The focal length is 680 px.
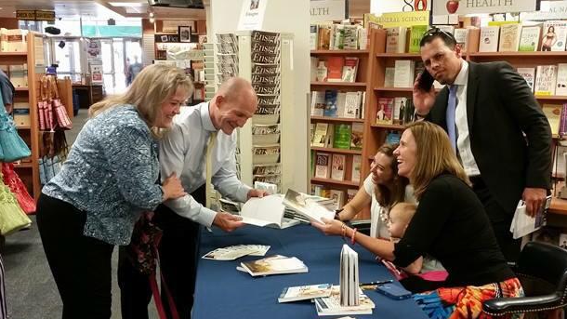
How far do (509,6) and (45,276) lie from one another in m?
4.86

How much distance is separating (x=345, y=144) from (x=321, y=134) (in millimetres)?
280

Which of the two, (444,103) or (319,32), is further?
(319,32)

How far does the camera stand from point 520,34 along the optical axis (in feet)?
19.0

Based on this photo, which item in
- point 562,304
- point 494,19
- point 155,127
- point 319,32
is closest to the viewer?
point 562,304

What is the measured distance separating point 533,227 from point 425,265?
0.84 meters

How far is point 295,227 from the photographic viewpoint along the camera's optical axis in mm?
3332

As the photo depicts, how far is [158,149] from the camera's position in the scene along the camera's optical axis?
9.91 feet

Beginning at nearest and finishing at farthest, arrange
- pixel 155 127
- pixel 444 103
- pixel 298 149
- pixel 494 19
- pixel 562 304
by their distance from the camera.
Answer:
pixel 562 304
pixel 155 127
pixel 444 103
pixel 298 149
pixel 494 19

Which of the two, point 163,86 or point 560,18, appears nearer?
point 163,86

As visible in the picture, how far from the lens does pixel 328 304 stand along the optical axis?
7.00 ft

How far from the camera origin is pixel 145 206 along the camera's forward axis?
266cm

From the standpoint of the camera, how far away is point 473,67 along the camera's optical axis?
3.41 metres

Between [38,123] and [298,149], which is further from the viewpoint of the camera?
[38,123]

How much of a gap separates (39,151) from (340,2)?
4199 mm

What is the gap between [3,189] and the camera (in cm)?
564

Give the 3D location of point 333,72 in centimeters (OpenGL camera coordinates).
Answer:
(50, 88, -691)

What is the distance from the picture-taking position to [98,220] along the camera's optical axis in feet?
8.78

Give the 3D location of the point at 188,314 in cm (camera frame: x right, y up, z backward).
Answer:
(-49, -80, -353)

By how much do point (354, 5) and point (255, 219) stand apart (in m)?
15.8

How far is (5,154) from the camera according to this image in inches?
232

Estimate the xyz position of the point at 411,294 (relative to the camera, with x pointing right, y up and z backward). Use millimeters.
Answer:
(432, -455, -2279)

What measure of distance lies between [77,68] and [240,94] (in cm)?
2287
